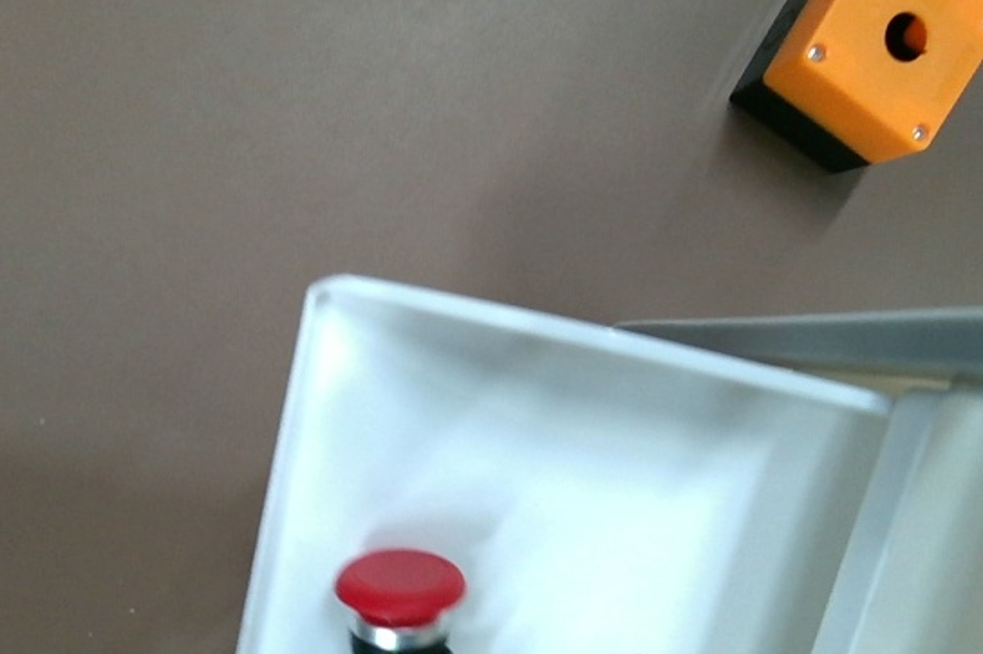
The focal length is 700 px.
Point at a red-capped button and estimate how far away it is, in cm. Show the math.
Position in the image: (396, 586)
Endpoints: (337, 588), (465, 588)
Size in pixels = 465 − 337 = 128 px
True size ≈ 3.8 cm
Depth = focal length × true size / size in pixels = 700 × 3.8 / 128 = 20.8 cm
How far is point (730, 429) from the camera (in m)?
0.223
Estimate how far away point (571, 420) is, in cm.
21.7
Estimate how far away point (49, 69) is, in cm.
33.0
